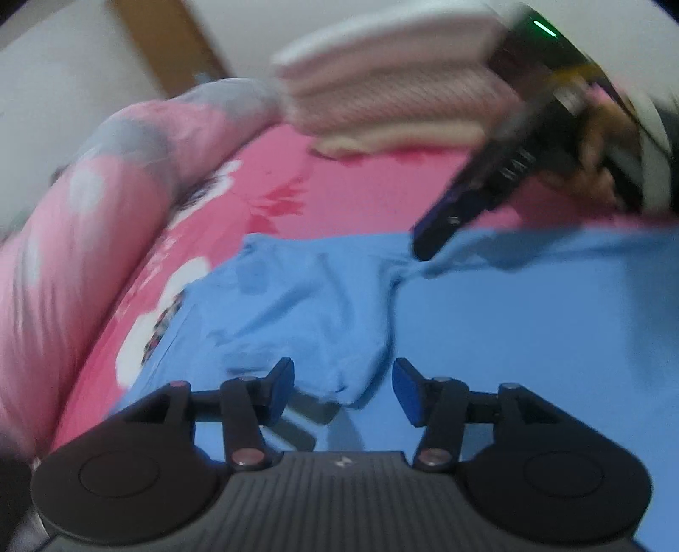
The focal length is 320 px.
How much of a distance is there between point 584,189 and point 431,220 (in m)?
0.121

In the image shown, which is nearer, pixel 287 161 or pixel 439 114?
pixel 439 114

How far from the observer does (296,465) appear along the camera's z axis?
59 mm

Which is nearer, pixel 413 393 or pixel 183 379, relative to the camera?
pixel 413 393

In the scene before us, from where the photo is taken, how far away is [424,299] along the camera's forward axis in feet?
0.661

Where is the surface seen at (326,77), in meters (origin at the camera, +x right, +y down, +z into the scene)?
(-0.021, -0.271, 0.342)

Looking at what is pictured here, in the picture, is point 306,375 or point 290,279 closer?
point 306,375

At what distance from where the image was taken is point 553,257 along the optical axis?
0.174 meters

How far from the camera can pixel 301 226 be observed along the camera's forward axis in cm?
34.4

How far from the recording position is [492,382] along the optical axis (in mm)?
147

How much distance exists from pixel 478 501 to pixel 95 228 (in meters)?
0.554

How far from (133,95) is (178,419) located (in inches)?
107.22

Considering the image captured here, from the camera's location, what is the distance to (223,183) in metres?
0.575

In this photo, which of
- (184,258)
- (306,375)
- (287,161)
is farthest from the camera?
(287,161)

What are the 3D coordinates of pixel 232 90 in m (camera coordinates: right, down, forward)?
(-0.279, -0.498, 0.649)

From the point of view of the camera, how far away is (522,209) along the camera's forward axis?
0.724 ft

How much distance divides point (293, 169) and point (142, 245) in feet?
0.983

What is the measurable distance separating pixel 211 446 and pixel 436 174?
12.69 inches

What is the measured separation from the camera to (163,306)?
13.90 inches

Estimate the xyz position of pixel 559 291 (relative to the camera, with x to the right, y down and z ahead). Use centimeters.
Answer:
(13.0, 0.2, 15.8)

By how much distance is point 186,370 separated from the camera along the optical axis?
0.258m

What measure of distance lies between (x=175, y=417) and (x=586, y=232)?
0.243m

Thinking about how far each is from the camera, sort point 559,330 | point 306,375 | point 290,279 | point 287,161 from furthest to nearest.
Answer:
1. point 287,161
2. point 290,279
3. point 306,375
4. point 559,330
